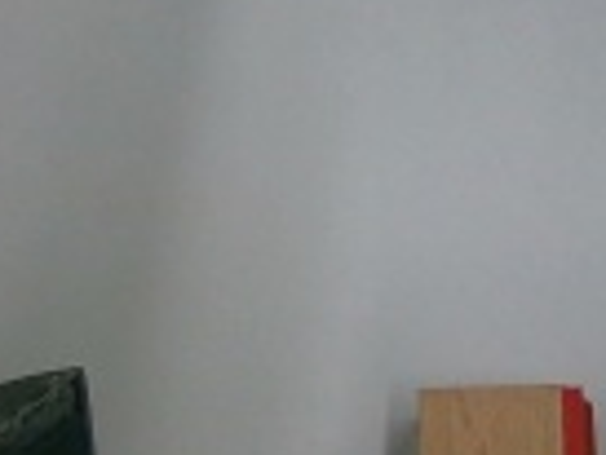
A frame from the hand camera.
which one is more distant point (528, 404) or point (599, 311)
Point (599, 311).
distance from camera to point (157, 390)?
Around 6.2 in.
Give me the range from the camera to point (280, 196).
Around 6.6 in.
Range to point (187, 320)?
Around 6.4 in.
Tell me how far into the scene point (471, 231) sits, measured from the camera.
Around 6.3 in.
